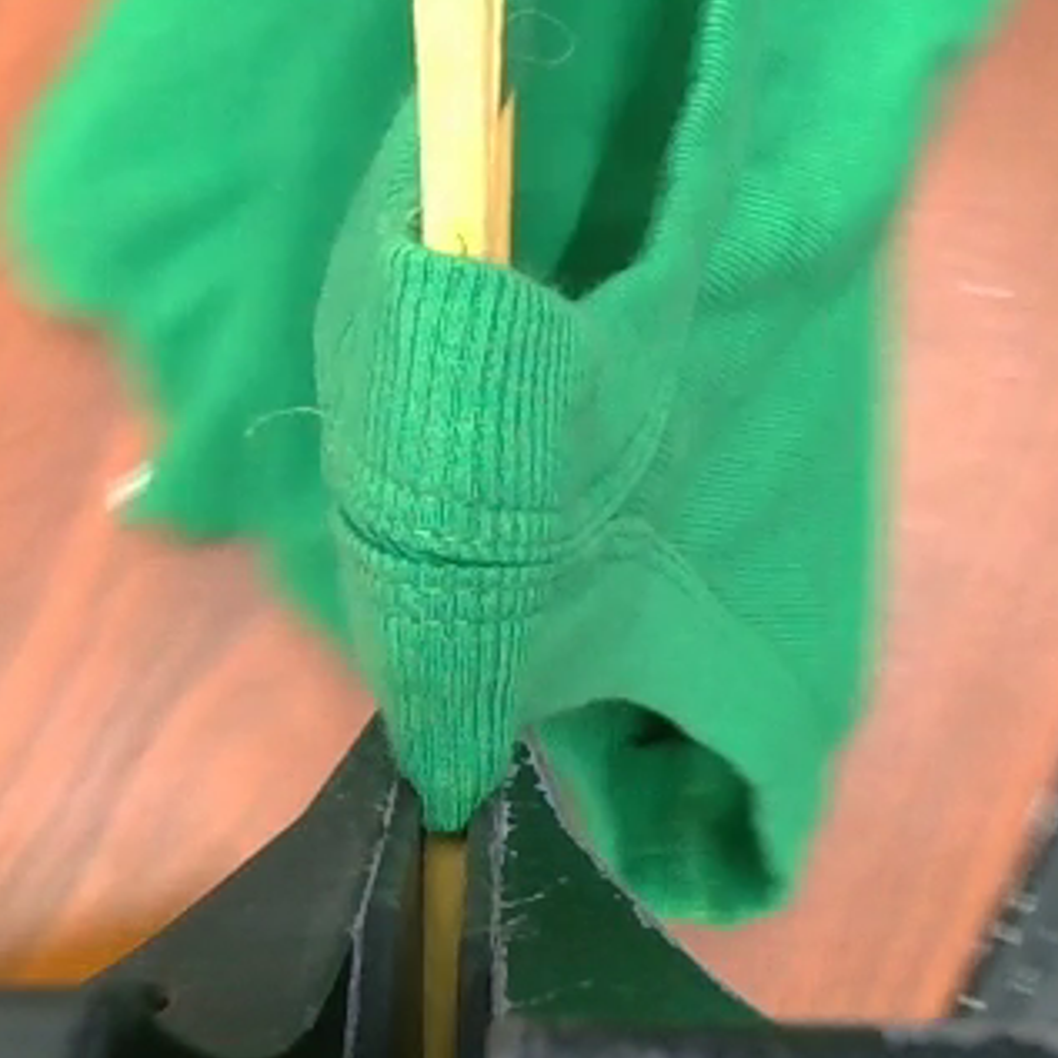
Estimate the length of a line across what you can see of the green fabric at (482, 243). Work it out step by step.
Actual size ≈ 20.4 cm
Opposite edges: (25, 154), (887, 322)
Apparent size = √((887 - 25)² + (322 - 154)²) = 878 px
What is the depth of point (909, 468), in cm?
30.9
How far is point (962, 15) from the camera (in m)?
0.309
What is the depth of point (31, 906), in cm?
30.0
